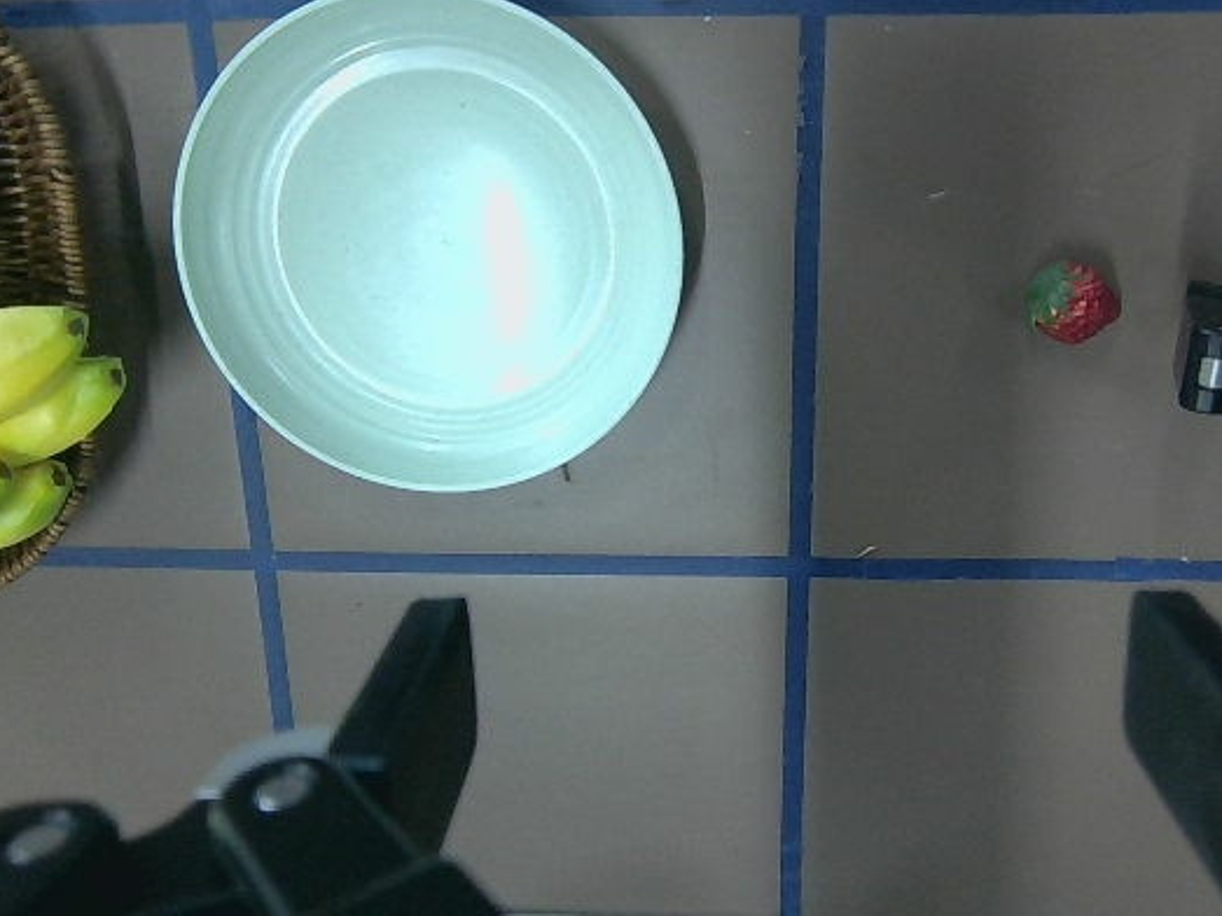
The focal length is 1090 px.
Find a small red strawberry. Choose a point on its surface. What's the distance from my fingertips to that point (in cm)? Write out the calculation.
Where the fingertips would meet: at (799, 616), depth ≈ 15.9 cm
Small red strawberry: at (1071, 302), depth ≈ 41.6 cm
Forward = object depth − fingertip depth = 41.6 − 15.9 = 25.7 cm
Right of the fingertips ≈ 12.2 cm
Down from the fingertips ≈ -5.7 cm
Straight-line distance = √(forward² + right² + down²) = √(25.7² + 12.2² + (-5.7)²) = 29.0 cm
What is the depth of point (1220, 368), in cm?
32.2
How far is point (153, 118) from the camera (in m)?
0.437
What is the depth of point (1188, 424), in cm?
45.5
